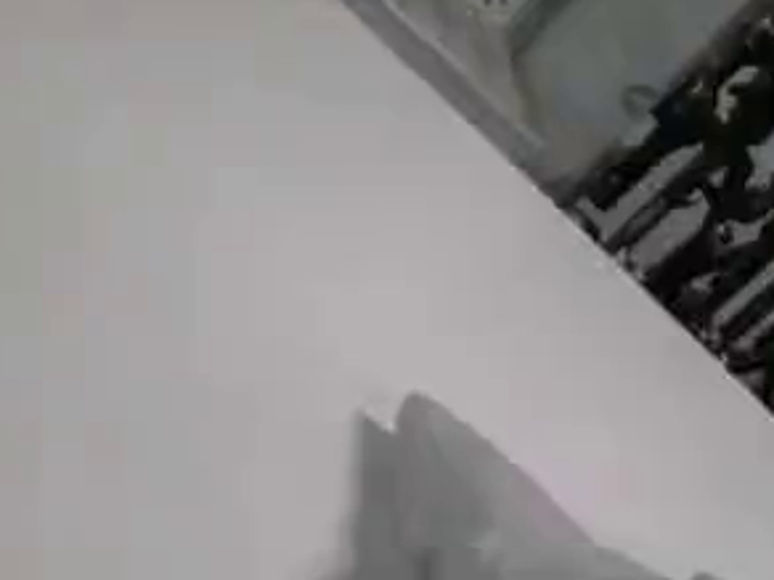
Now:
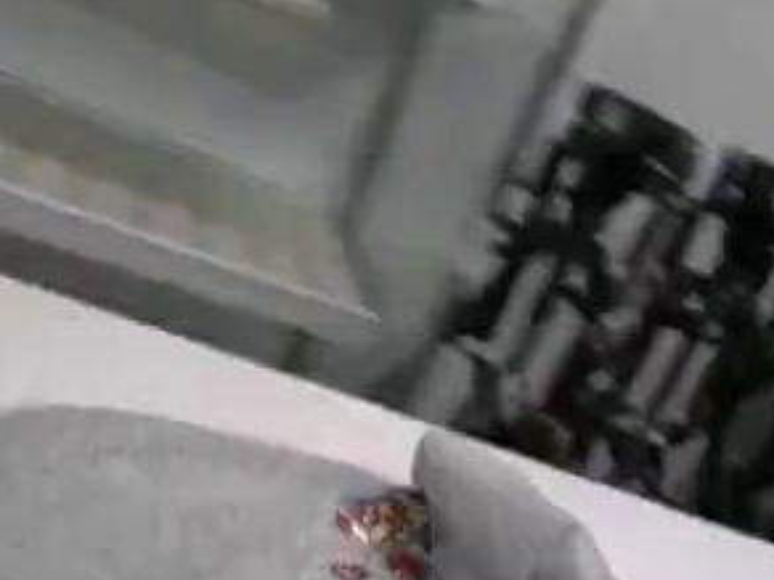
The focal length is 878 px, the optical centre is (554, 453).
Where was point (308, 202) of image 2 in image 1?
[492, 13]
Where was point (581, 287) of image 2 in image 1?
[718, 190]
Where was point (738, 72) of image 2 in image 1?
out of view
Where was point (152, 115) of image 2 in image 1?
out of view
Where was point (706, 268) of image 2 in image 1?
out of view
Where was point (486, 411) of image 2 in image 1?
hidden
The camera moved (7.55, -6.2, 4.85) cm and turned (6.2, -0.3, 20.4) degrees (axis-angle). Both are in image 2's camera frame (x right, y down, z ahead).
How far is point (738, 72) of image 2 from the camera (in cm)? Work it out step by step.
Same point in image 1: out of view, so can't triangulate
Depth by eye ≈ 160.3 cm
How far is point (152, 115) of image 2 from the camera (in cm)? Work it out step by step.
Same point in image 1: out of view, so can't triangulate
Depth by eye ≈ 109.5 cm
